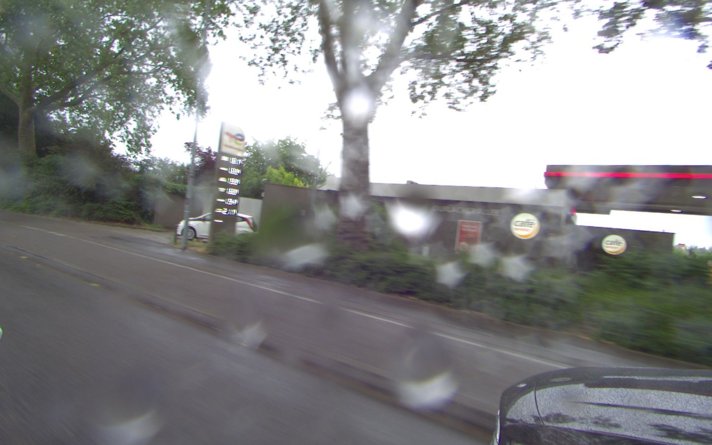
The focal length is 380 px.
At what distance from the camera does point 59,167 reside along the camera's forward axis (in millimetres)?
20898

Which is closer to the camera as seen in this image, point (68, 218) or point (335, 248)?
point (335, 248)

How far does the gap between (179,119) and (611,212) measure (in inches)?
1235

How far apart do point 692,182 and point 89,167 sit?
2745 cm

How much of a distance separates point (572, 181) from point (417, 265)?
1353cm

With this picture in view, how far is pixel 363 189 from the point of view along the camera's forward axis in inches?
415

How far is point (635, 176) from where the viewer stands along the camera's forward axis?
16849 millimetres

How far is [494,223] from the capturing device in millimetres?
20367

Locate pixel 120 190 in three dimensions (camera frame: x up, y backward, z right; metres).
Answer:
(1.64, -20.42, -12.56)

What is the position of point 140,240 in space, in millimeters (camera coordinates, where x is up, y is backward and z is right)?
(-627, -13822, -7845)

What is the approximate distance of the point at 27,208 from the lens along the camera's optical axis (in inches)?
782

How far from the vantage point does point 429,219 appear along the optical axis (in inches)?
882

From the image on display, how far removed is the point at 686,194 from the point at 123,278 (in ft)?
76.5

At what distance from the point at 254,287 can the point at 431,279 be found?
12.1 feet

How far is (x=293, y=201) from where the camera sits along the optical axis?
23512mm

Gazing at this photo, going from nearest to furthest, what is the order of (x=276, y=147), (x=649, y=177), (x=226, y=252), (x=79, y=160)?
(x=226, y=252), (x=649, y=177), (x=79, y=160), (x=276, y=147)

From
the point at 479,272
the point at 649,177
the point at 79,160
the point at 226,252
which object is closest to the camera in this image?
the point at 479,272

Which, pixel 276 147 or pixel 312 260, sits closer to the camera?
pixel 312 260

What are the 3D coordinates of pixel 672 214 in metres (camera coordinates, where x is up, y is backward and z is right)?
(0.52, -24.25, 20.29)

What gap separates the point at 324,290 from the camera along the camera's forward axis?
8.24m

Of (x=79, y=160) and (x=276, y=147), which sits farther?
(x=276, y=147)

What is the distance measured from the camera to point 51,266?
7964 millimetres

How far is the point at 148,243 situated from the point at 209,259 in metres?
3.37
